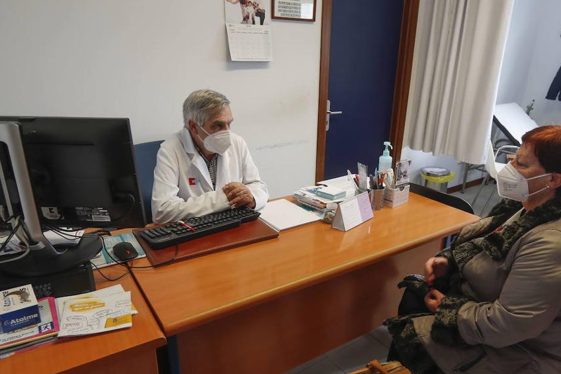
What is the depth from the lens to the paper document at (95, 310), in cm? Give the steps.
Edge pixels: (58, 323), (135, 308)
Actual size parallel to the image plane ≈ 21.0 cm
Apparent size = √((135 − 58)² + (323 − 308)²) = 78 px
Focal length ≈ 410 px
Depth = focal length × actual size / apparent size = 410 × 21.0 / 78 = 110.4 cm
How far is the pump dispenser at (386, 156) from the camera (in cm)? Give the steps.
Edge pixels: (386, 141), (384, 171)
Actual size parallel to the image plane ≈ 15.4 cm
Apparent size = √((386 − 384)² + (171 − 141)²) = 30 px
Depth = focal length × actual size / apparent size = 410 × 15.4 / 30 = 210.5 cm
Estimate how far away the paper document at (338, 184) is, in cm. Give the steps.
Edge pixels: (321, 185), (356, 174)
Actual size parallel to the image plane ≈ 18.8 cm
Apparent size = √((356 − 321)² + (185 − 174)²) = 37 px
Depth = focal length × actual size / apparent size = 410 × 18.8 / 37 = 208.3 cm
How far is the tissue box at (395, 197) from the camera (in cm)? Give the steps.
Edge pixels: (384, 195), (409, 195)
Actual size parallel to the image plane ≈ 12.2 cm
Apparent size = 409 − 384 = 25 px
Depth = focal length × actual size / apparent size = 410 × 12.2 / 25 = 200.1 cm
